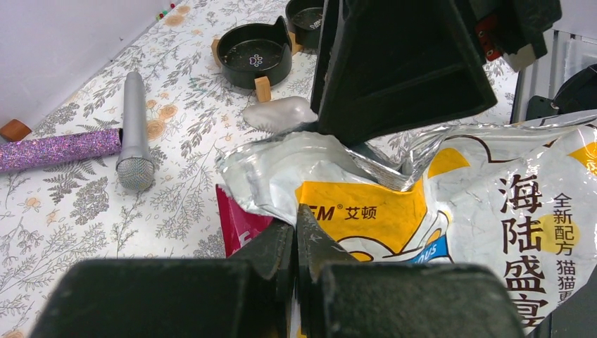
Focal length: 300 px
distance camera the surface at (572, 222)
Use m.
0.19 m, roughly.
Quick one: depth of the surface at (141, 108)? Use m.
The depth is 0.49 m.
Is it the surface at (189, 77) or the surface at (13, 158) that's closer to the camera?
Should be the surface at (13, 158).
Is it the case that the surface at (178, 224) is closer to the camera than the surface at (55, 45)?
yes
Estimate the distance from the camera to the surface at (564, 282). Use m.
Roughly 0.20 m from the viewpoint.
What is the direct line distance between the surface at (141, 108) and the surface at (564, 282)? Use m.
That's roughly 0.55 m.
